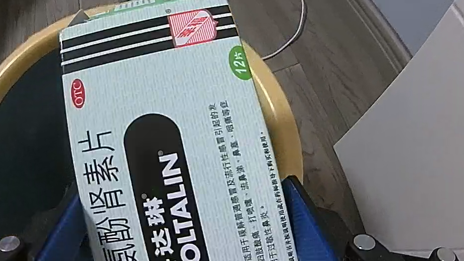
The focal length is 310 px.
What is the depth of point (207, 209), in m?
0.096
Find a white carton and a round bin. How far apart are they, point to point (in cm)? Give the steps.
White carton: at (178, 178), depth ≈ 9.9 cm
Round bin: at (16, 129), depth ≈ 24.6 cm
Offset in the image plane ≈ 15.3 cm
Depth offset = 24.6 − 9.9 = 14.7 cm
Straight-line distance = √(offset in the image plane² + depth offset²) = √(15.3² + 14.7²) = 21.2 cm
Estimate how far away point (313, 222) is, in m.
0.083
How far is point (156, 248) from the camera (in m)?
0.093
